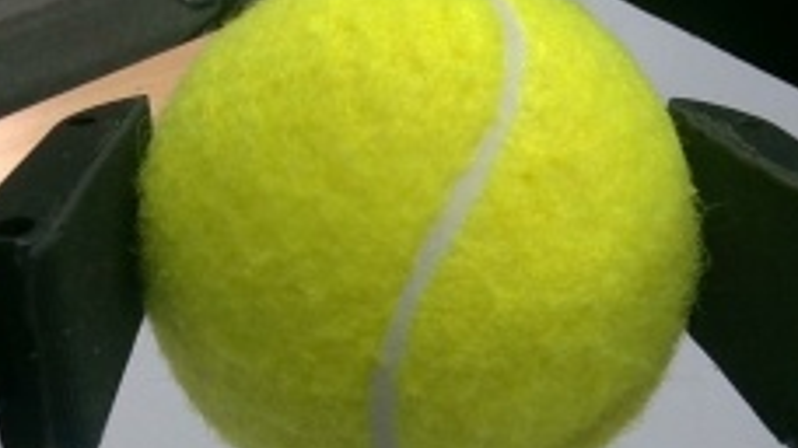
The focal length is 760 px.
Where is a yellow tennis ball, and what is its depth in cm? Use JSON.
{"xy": [421, 208], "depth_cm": 7.8}
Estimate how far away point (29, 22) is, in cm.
171.5
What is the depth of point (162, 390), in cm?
29.4
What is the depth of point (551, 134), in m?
0.081
